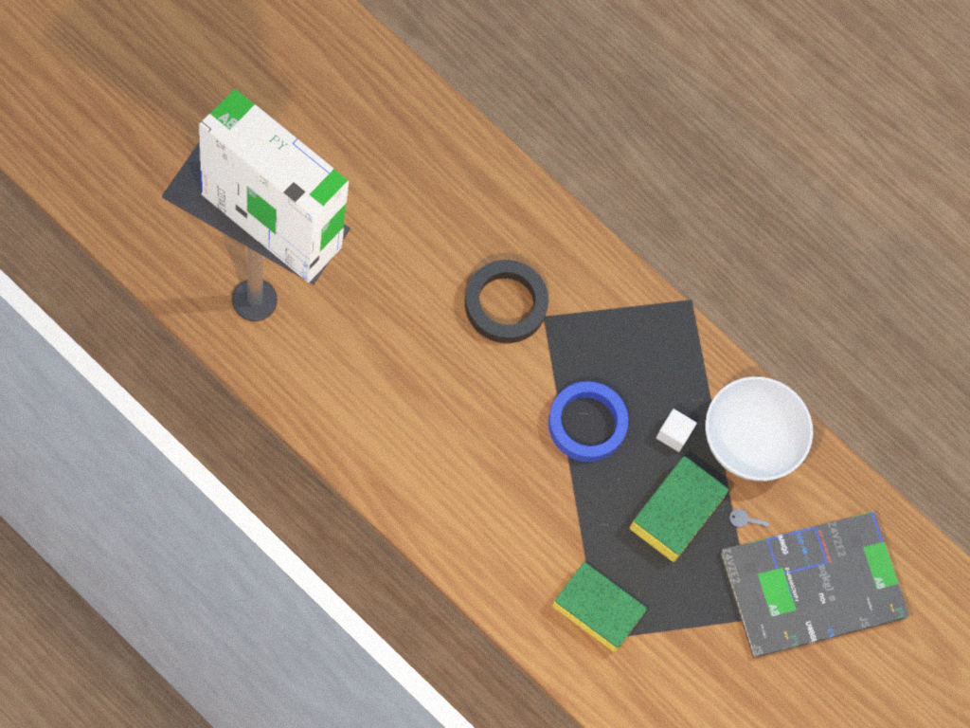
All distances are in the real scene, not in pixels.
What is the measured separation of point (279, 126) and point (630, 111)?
1621 mm

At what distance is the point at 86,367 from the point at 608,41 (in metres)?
1.917

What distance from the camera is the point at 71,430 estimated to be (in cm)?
291.3

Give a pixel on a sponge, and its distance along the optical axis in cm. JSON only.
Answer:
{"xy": [678, 508], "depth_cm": 314.2}

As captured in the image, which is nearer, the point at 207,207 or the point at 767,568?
the point at 207,207

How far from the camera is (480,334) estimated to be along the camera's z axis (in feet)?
10.624

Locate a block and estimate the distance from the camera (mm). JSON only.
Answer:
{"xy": [675, 430], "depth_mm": 3182}

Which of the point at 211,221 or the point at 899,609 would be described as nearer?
the point at 211,221

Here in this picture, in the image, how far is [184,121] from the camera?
330.1 centimetres

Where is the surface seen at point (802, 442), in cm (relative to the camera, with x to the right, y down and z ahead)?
(42.1, 10.4, 319.3)

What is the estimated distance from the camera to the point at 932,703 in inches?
123.22

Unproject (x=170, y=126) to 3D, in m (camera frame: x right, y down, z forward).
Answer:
(-0.430, -0.325, 3.297)

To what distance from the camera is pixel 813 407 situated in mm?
4134

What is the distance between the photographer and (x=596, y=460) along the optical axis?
10.468ft

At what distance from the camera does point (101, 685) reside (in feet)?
12.661

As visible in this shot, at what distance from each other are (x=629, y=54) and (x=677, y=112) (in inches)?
5.48

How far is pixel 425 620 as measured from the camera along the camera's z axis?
394.5cm

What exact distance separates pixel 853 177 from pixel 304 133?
132.9 centimetres

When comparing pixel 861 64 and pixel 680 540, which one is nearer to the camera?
pixel 680 540
